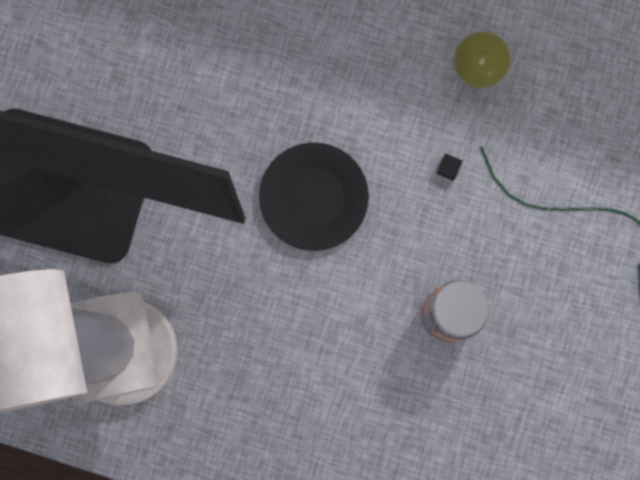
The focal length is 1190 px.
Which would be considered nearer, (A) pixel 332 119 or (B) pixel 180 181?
(B) pixel 180 181

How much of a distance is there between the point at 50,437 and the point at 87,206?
30.7 cm

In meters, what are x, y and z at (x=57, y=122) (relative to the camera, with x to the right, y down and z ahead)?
(-0.352, -0.158, 1.595)

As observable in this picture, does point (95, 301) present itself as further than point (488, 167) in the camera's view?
No

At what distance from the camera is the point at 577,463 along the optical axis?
1559 millimetres

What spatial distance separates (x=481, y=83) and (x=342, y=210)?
249mm

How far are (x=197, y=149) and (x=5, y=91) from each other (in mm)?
273

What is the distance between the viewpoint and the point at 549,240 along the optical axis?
1.594 meters

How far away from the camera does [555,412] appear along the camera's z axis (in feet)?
5.140

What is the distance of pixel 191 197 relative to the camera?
4.333 ft

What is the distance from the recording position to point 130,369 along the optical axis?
138.4 centimetres

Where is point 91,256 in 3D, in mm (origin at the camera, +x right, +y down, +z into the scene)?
(-303, 22, 1574)

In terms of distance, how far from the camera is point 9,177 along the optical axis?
5.202 feet

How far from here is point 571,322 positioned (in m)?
1.581

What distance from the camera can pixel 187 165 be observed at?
44.23 inches

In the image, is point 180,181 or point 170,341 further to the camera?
point 170,341

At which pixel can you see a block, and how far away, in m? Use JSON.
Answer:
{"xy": [449, 167], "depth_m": 1.578}

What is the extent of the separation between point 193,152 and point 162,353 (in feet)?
0.903
